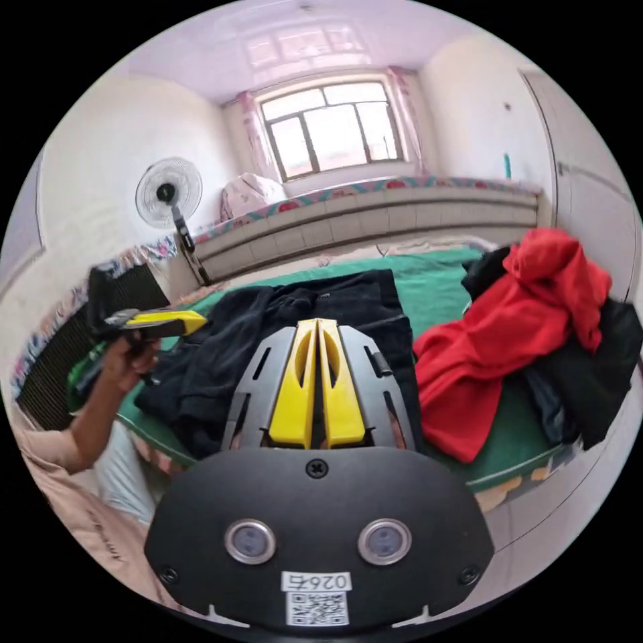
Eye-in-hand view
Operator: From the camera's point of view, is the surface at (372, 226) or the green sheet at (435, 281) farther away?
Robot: the surface at (372, 226)
